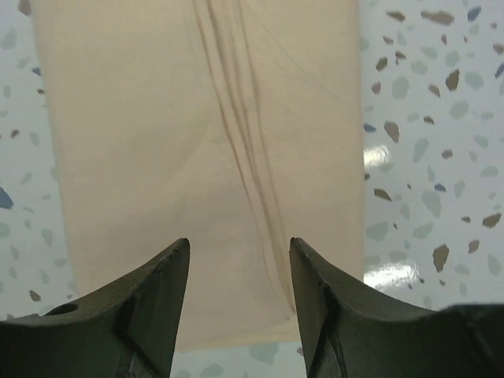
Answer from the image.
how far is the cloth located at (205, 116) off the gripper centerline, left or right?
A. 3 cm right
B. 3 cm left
B.

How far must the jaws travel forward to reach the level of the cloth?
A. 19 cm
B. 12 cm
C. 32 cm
B.

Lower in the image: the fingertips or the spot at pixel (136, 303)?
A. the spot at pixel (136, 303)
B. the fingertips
A.

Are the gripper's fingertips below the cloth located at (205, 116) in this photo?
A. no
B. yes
B.

